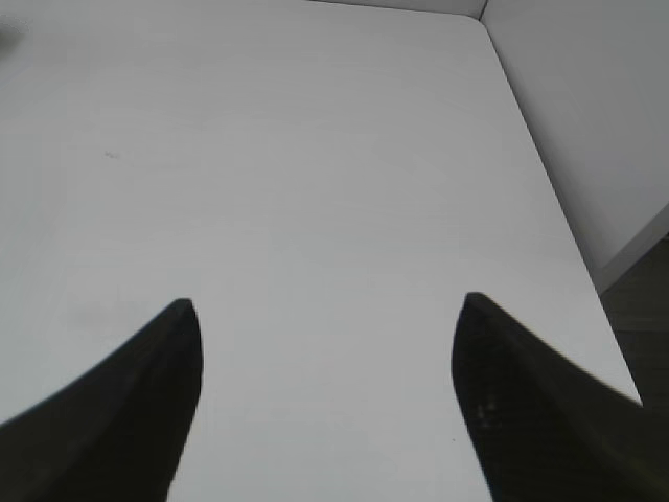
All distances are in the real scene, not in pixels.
**Question:** Kindly provide the distance between the point at (468, 212) and the point at (525, 113). A rough figure will do. Answer in a sentence.
**Answer:** Between the point at (468, 212) and the point at (525, 113), the distance is 8 in.

**Question:** How far away from the viewer does the point at (111, 151) sit? A rough figure will do. Answer in a sentence.
**Answer:** The z-distance from the camera to the point at (111, 151) is 18 in.

**Question:** Report the depth value at the point at (564, 165). A rough figure will do. Answer in a sentence.
**Answer:** The camera sees the point at (564, 165) at a depth of 21 in.

